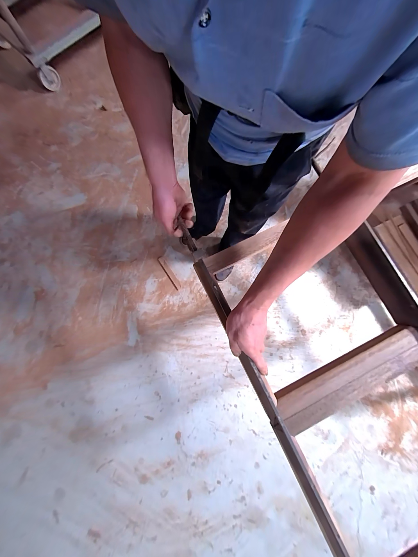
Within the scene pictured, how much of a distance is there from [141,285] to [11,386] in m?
0.79

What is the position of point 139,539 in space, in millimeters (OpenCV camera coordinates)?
(-321, 1209, 914)

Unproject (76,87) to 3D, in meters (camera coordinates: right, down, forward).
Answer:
(-0.976, -1.408, 1.450)

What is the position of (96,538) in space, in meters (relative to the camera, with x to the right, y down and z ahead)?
(-0.515, 1.195, 0.905)

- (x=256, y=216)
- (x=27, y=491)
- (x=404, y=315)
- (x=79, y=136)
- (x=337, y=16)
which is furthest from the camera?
(x=79, y=136)

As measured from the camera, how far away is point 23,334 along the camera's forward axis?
104.4 centimetres

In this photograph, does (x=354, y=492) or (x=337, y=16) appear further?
(x=354, y=492)

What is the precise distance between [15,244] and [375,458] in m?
2.32

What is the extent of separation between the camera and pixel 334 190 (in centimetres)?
25.5

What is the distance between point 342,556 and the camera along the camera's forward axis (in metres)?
0.33

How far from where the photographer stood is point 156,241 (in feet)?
4.01

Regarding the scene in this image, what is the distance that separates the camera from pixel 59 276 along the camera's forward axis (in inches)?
45.68

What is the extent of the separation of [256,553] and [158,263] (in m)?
1.51

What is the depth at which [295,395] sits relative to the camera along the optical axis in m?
0.38

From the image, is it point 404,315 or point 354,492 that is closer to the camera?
point 404,315

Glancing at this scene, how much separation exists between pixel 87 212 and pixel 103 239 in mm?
214

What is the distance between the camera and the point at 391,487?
1003 mm

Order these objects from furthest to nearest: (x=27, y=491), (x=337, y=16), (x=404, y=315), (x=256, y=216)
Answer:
1. (x=27, y=491)
2. (x=256, y=216)
3. (x=404, y=315)
4. (x=337, y=16)

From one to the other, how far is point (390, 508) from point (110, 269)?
1916 mm

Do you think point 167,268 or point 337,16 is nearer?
point 337,16

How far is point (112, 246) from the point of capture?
1.19m

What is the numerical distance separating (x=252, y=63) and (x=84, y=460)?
1.49 metres

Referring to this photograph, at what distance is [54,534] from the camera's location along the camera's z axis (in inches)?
34.92
